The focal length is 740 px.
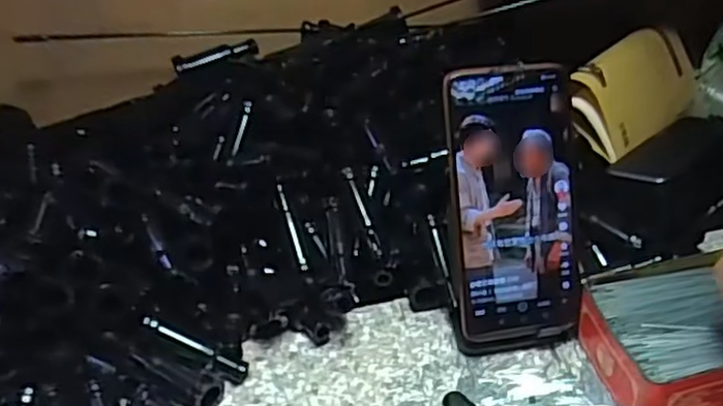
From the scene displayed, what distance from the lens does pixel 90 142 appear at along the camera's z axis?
0.624 metres

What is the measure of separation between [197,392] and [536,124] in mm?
257

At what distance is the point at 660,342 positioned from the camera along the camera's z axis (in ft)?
1.405

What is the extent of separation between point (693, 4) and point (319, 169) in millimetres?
430

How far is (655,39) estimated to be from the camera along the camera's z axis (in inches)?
26.44

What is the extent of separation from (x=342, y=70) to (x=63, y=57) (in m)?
0.222

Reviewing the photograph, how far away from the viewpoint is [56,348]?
1.555 ft

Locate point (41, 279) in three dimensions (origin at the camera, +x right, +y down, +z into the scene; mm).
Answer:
(-190, 49, 496)

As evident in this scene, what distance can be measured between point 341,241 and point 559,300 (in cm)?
15.8

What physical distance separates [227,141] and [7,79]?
190 millimetres

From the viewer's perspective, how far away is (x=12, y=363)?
0.466 meters

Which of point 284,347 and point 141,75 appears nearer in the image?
point 284,347

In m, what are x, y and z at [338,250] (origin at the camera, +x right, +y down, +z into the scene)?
(-0.013, 0.034, 0.527)

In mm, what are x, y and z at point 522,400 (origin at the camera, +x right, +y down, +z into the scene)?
(100, 123, 442)

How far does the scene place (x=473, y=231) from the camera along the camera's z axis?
1.488 ft

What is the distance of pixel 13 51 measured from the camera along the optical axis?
644 mm

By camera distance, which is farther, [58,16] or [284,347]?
[58,16]

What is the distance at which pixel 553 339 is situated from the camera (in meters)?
0.484

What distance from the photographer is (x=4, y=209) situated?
21.76 inches

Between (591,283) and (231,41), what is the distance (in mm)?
373
